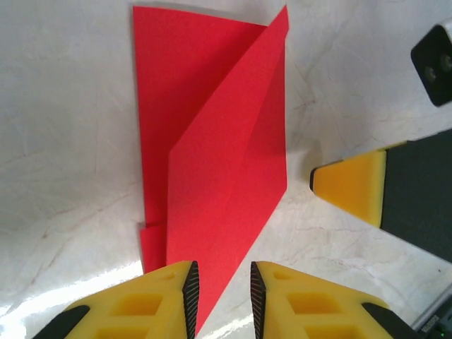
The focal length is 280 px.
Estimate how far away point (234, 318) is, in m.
0.174
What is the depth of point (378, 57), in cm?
22.9
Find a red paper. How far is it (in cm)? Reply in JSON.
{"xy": [210, 72], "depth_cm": 14.2}
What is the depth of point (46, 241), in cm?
11.1
